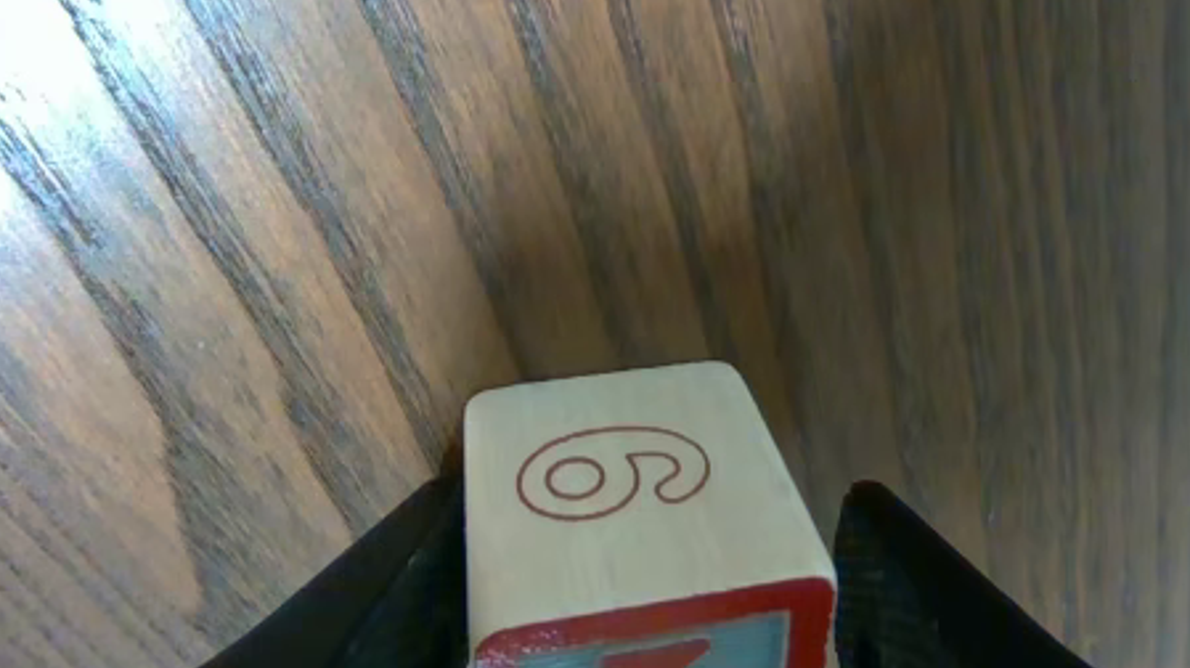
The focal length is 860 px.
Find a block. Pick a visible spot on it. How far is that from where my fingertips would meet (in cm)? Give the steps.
Where the fingertips would meet: pixel (640, 525), depth ≈ 9.5 cm
Block: pixel (650, 579), depth ≈ 6.9 cm
Ahead = object depth - fingertip depth = 6.9 - 9.5 = -2.6 cm
Right of the fingertips ≈ 0.1 cm
Down from the fingertips ≈ -0.5 cm
Distance = sqrt(ahead^2 + right^2 + down^2) = sqrt((-2.6)^2 + 0.1^2 + (-0.5)^2) = 2.6 cm
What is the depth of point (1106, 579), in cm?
13.1
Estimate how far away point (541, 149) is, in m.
0.081
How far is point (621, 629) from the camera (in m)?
0.068
